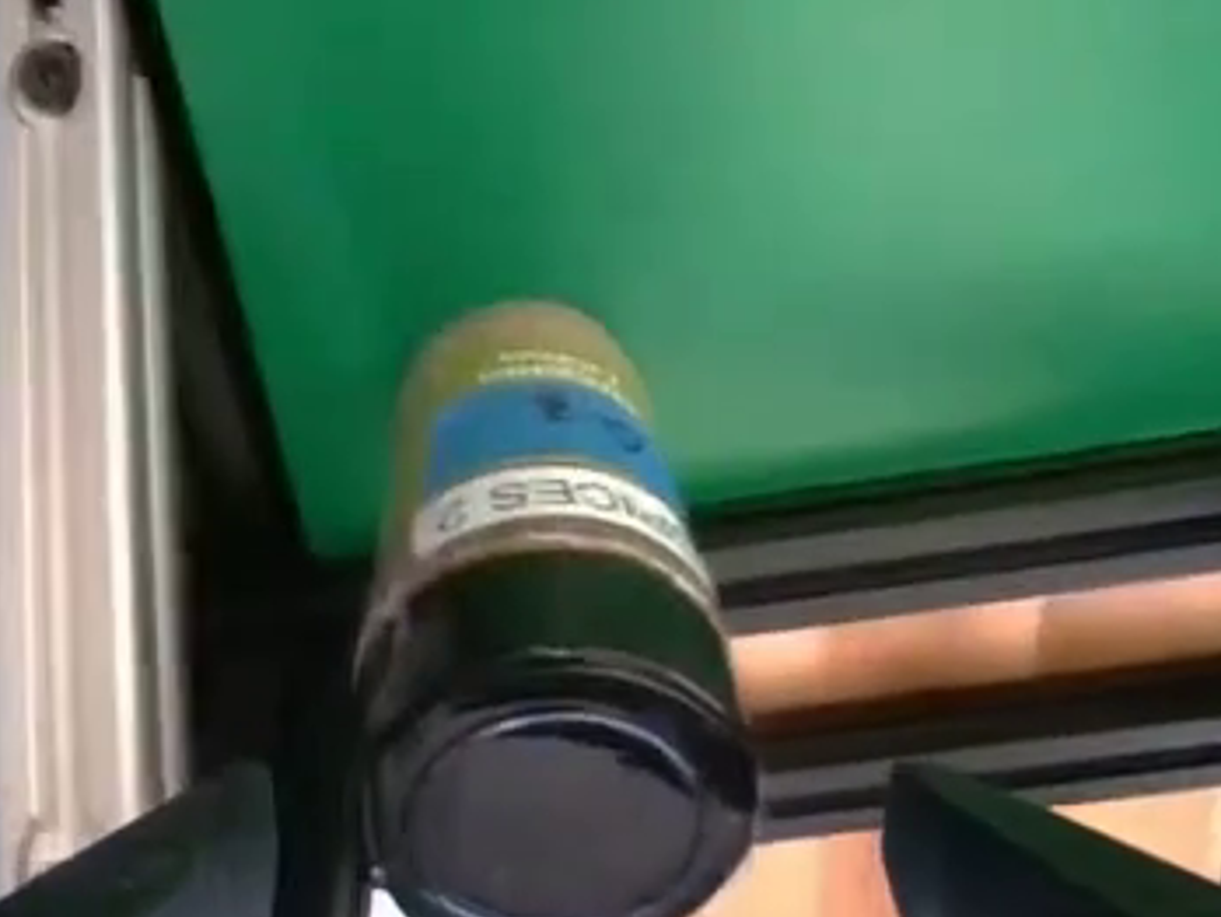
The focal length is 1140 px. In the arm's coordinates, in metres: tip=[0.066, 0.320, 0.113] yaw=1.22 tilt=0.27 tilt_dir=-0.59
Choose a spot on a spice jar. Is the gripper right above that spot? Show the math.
Spice jar: pixel (537, 519)
Where the gripper would land: (598, 739)
Gap right in the picture ≈ -0.008 m
Gap up in the picture ≈ 0.008 m
Picture right, in the arm's axes = (cos(yaw), sin(yaw)) = (cos(1.22), sin(1.22)) = (0.344, 0.939)
Picture up, in the arm's axes = (-sin(yaw), cos(yaw)) = (-0.939, 0.344)
Move = gap right * picture right + gap up * picture up = -0.008 * (0.344, 0.939) + 0.008 * (-0.939, 0.344) = (-0.010, -0.005) m
Target = tip + move = (0.066, 0.320) + (-0.010, -0.005) = (0.056, 0.315) m
Length of the move = sqrt((-0.010)^2 + (-0.005)^2) = 0.011 m
Lined up (within 0.02 m)? 0.011 < 0.02, so yes
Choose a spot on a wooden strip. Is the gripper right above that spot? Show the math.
Wooden strip: pixel (1037, 638)
Where the gripper would land: (598, 739)
Gap right in the picture ≈ 0.095 m
Gap up in the picture ≈ -0.061 m (as if seen from straight overhead; perspective puts the point's pixel above the landing spot)
Picture right, in the arm's axes = (cos(yaw), sin(yaw)) = (cos(1.22), sin(1.22)) = (0.344, 0.939)
Picture up, in the arm's axes = (-sin(yaw), cos(yaw)) = (-0.939, 0.344)
Move = gap right * picture right + gap up * picture up = 0.095 * (0.344, 0.939) + (-0.061) * (-0.939, 0.344) = (0.090, 0.068) m
Target = tip + move = (0.066, 0.320) + (0.090, 0.068) = (0.156, 0.388) m
Length of the move = sqrt(0.090^2 + 0.068^2) = 0.113 m
Lined up (within 0.02 m)? 0.113 >= 0.02, so no
